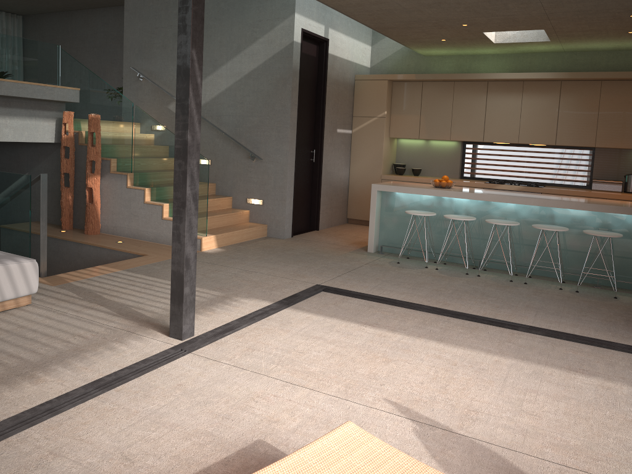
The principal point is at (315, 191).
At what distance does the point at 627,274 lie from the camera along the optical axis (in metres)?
5.88

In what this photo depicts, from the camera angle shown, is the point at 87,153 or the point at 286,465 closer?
the point at 286,465

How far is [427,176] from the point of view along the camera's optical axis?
930 centimetres

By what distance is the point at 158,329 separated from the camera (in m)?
3.96

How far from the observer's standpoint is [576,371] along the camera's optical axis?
365cm

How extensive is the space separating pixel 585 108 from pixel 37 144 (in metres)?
8.01

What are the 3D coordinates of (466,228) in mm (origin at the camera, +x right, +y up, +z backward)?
(1848, -459, -6679)

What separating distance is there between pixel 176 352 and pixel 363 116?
642 centimetres

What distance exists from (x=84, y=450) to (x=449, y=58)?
8178 millimetres

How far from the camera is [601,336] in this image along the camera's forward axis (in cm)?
433

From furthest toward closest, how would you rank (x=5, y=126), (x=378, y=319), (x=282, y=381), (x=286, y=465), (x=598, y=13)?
(x=5, y=126)
(x=598, y=13)
(x=378, y=319)
(x=282, y=381)
(x=286, y=465)

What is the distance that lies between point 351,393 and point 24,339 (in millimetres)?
2215

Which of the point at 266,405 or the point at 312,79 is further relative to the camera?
the point at 312,79

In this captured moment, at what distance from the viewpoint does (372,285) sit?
216 inches

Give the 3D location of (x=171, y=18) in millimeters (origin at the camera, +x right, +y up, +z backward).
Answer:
(-2265, 2698, -8536)

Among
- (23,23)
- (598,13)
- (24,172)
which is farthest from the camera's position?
(23,23)

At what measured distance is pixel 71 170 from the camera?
7.55m

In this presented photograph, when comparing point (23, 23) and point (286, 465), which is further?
point (23, 23)

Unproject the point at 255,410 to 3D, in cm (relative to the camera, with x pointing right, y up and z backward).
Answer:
(-32, -117, -291)

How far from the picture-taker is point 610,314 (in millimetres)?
4923

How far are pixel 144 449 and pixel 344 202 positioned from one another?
7.10m

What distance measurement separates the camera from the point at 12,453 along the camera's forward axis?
7.91ft

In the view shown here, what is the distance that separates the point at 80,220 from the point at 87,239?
32.9 inches
